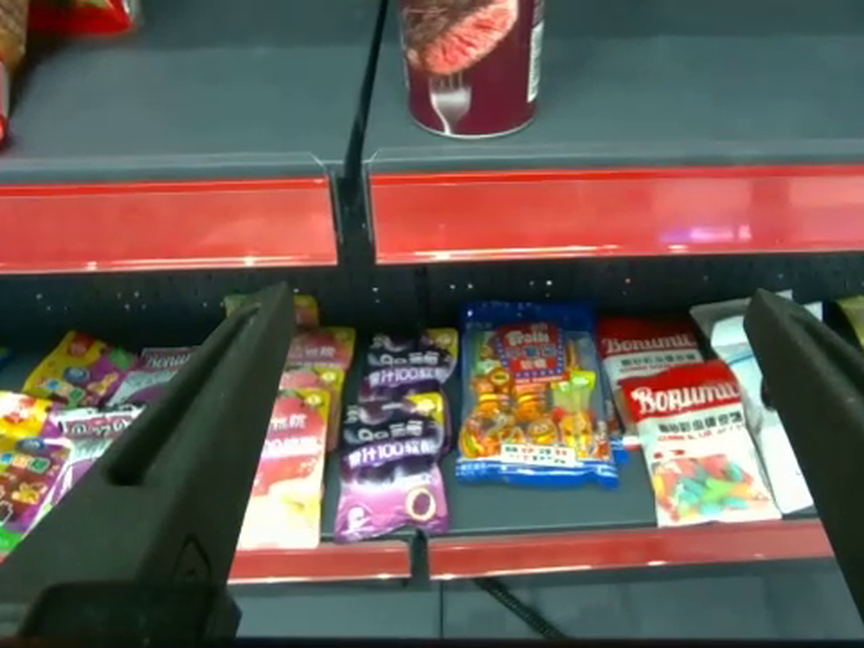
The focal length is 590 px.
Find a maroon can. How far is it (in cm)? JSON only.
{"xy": [470, 38], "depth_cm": 23.9}
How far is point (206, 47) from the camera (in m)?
0.348
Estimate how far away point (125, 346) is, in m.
0.713
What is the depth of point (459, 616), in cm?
85.2
